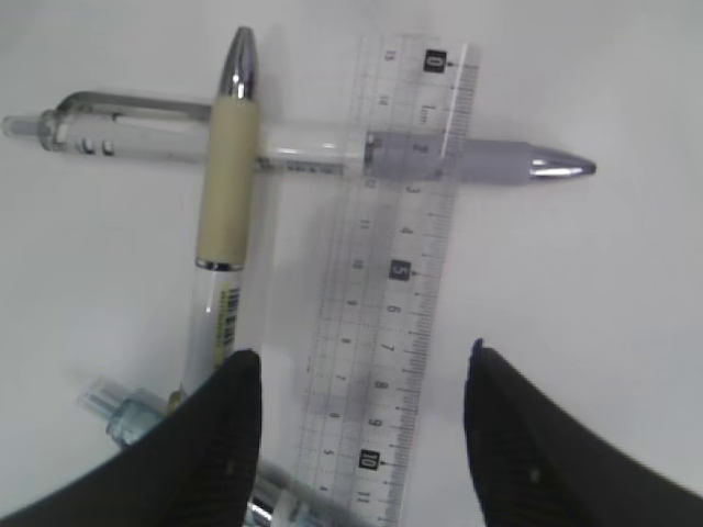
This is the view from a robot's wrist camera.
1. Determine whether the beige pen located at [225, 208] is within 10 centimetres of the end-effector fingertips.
yes
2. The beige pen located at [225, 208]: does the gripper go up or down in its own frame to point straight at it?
up
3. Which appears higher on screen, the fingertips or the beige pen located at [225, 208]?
the beige pen located at [225, 208]
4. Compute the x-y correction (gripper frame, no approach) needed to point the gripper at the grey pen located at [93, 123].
left by 6.8 centimetres, then up by 5.2 centimetres
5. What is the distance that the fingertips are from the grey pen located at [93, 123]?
~9.4 centimetres
